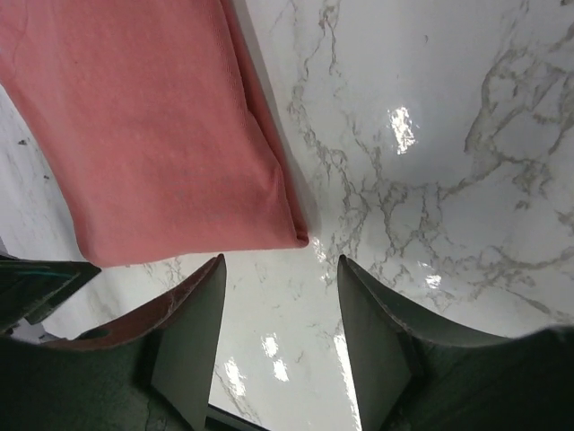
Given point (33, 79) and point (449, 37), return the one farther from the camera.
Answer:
point (33, 79)
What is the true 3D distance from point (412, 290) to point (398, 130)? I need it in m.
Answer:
0.070 meters
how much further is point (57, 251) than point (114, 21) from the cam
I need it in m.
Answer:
0.248 meters
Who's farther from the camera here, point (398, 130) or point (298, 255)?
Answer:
point (298, 255)
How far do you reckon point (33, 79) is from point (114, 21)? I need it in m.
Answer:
0.124 meters
